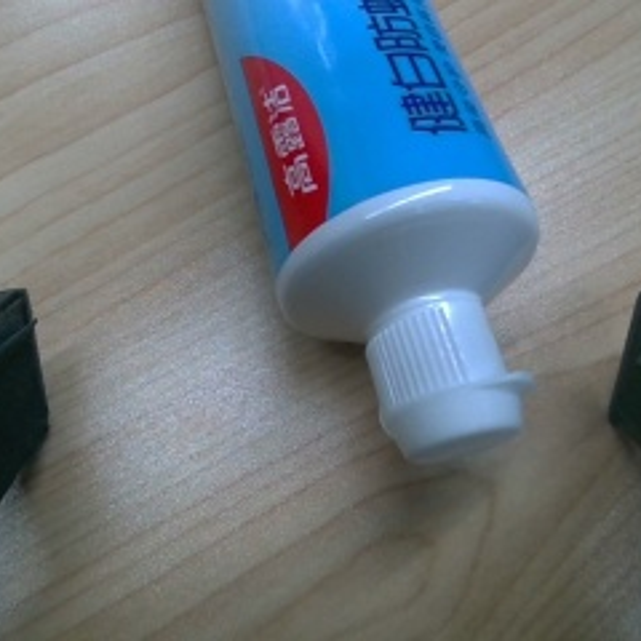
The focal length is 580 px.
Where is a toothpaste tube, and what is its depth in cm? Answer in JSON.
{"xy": [364, 148], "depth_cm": 7.3}
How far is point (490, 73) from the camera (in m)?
0.126
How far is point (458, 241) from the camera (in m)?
0.072
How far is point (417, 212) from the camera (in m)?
0.069
